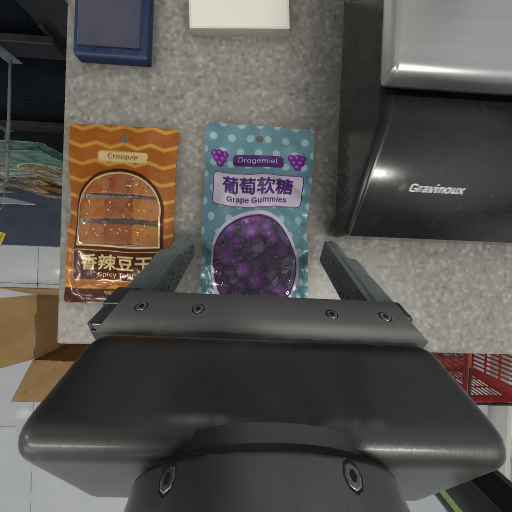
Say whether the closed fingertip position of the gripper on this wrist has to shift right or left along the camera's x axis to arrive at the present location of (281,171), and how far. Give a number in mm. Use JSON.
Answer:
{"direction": "right", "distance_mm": 23}

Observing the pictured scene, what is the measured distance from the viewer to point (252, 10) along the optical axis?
0.197 metres

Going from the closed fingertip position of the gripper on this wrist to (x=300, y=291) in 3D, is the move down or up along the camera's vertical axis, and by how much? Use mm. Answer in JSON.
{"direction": "down", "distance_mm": 40}

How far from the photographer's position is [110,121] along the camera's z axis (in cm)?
20.1

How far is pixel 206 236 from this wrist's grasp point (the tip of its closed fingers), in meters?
0.048

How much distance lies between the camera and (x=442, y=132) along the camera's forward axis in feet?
0.424

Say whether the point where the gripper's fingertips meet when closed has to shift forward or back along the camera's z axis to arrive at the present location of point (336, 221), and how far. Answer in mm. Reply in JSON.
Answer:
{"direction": "forward", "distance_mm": 24}

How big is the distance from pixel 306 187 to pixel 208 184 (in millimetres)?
94

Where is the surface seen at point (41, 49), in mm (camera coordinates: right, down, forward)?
(-403, -388, 353)

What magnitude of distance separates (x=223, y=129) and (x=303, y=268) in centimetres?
15.8

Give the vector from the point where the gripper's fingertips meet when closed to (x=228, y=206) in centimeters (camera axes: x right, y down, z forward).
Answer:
(-2.8, -3.8, 1.0)

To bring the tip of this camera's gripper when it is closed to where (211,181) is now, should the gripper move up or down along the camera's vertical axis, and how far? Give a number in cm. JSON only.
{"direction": "up", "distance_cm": 6.4}

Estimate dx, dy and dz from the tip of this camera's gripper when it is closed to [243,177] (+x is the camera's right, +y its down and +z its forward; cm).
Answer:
(-1.4, -6.8, 1.6)

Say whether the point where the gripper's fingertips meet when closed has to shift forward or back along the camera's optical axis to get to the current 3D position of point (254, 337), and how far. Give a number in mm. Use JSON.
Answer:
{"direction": "back", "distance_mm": 102}

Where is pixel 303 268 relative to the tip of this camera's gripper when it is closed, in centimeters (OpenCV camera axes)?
(4.1, 1.9, 0.9)

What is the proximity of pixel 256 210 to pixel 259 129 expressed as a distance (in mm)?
87

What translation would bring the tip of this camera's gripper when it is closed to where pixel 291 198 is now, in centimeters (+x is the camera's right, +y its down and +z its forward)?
(3.1, -4.6, 1.1)

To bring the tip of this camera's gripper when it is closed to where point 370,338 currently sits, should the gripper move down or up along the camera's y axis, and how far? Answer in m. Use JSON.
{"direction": "down", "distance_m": 0.035}

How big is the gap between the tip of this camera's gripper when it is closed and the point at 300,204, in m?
0.057

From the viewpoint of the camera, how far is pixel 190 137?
20.4cm
